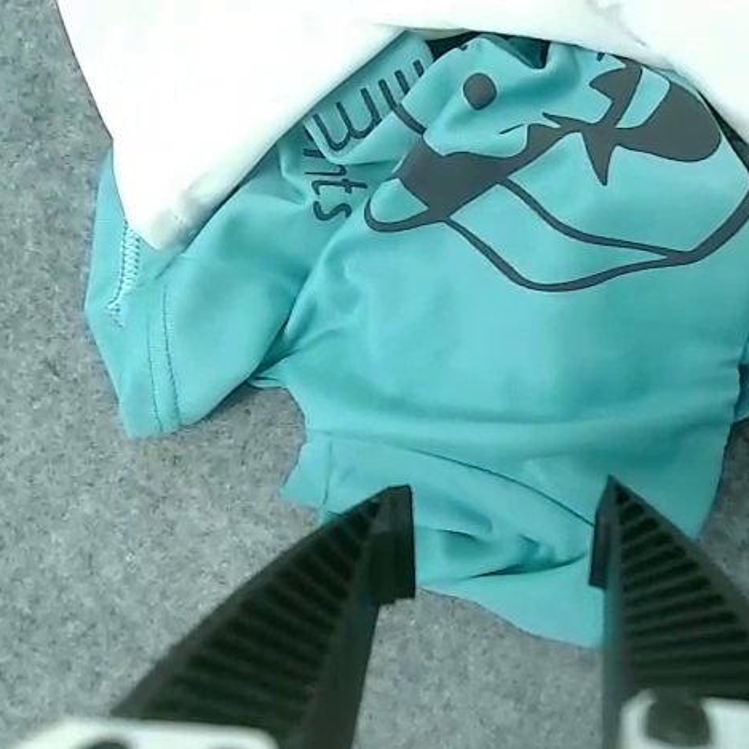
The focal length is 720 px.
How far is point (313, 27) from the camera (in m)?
0.210
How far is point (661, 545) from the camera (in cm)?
10.7
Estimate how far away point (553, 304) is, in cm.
20.9
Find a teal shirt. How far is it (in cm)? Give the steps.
Position in the image: (503, 267)
Opposite edges: (325, 516), (570, 46)
Span in pixels = √((570 − 325)² + (516 − 46)²) = 530 px
Real span ≈ 15.9 cm
Depth = focal length × real span / span in pixels = 720 × 15.9 / 530 = 21.6 cm
